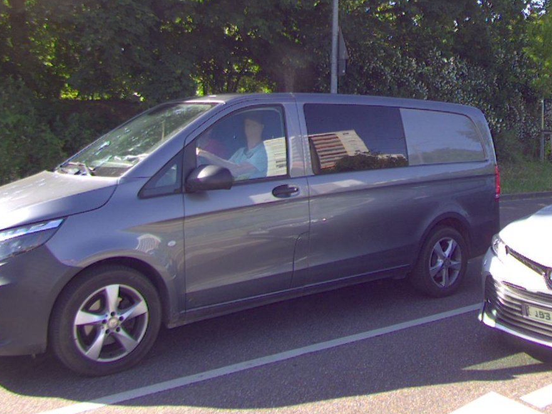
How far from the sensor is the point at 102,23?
12132mm

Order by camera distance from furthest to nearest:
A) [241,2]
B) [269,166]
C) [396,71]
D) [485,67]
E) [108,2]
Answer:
1. [485,67]
2. [396,71]
3. [241,2]
4. [108,2]
5. [269,166]

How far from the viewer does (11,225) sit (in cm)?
395

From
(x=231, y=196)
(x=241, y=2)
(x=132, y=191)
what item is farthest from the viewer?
(x=241, y=2)

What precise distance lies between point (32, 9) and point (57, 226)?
374 inches

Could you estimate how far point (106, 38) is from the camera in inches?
476

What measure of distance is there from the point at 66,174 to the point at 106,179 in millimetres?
484

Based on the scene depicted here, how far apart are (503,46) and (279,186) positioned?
22.2 meters

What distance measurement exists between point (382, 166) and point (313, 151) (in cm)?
69

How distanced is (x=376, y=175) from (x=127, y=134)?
2261mm

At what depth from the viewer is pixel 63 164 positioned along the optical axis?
545cm

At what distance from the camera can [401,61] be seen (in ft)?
72.4

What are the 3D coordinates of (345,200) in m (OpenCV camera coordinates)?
(0.58, -0.05, 5.07)

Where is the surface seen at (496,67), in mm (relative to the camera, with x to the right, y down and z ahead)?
(8674, -5224, 23347)

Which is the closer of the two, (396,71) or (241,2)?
(241,2)

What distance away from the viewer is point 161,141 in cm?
446

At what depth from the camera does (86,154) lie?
18.0 feet

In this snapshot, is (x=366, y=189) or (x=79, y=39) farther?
(x=79, y=39)

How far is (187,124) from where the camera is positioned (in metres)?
4.54

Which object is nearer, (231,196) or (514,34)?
(231,196)

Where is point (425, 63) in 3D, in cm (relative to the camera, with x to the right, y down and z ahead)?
(513, -472, 2058)

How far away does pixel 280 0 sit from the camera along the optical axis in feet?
44.4

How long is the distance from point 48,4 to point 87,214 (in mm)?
9004
